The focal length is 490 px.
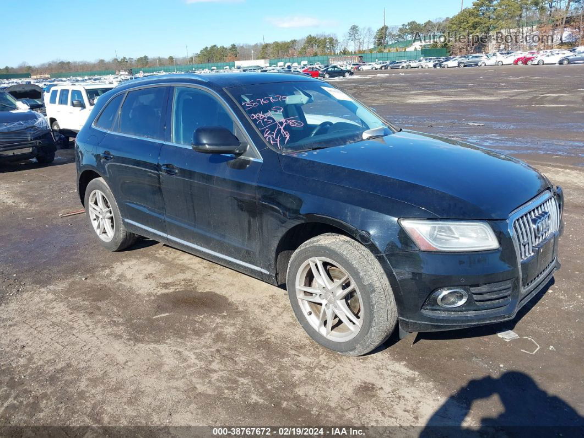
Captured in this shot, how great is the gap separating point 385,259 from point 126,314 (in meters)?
2.28

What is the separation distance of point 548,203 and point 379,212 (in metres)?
1.34

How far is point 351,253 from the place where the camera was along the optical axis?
9.80 feet

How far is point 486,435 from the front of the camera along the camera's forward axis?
2535mm

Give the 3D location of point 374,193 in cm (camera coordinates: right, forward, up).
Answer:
(51, 296, 16)

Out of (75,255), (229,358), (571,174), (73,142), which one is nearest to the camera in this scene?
(229,358)

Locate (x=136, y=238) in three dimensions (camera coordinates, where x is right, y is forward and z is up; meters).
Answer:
(-1.72, 5.36, -0.22)

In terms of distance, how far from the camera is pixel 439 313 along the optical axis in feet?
9.46

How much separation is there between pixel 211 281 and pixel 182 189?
3.18ft

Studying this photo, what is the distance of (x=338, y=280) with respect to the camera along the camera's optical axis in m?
3.23

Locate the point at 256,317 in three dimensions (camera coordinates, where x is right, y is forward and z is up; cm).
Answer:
(-28, 385, -78)

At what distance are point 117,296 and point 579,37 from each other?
3728 inches

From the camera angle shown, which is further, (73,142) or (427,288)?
(73,142)

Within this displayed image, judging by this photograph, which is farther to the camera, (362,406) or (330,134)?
(330,134)

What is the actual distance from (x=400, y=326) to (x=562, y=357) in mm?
1117

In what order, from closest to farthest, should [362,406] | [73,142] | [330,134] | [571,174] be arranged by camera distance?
[362,406] → [330,134] → [571,174] → [73,142]

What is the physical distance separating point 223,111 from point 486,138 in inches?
352

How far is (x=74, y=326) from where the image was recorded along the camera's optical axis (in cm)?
382

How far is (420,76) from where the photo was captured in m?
44.0

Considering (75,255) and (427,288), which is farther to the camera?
(75,255)

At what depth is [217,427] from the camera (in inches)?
106

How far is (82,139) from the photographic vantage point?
5312mm

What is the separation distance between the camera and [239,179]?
3.62 m
